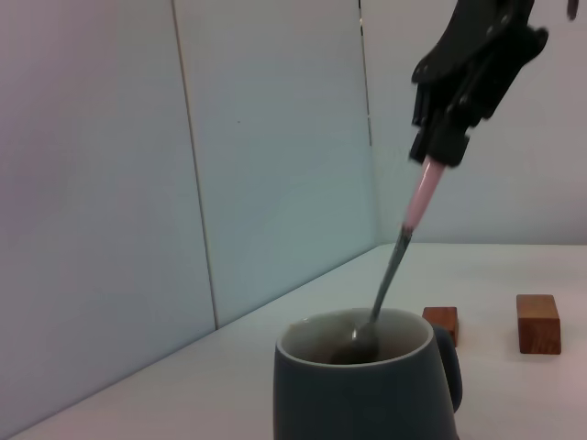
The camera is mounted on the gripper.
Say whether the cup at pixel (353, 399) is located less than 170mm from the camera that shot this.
No
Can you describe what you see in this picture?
A dark gripper holds a spoon with its tip inside a dark mug on a pale table, with two small blocks behind it and light panels in the background.
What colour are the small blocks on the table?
The small blocks are reddish brown.
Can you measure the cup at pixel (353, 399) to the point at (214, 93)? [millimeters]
379mm
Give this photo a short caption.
Gripper holding a spoon in a mug
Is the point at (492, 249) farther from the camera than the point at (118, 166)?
Yes
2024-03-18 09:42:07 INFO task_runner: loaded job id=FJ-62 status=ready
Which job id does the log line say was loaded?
The log line says job FJ-62 was loaded.
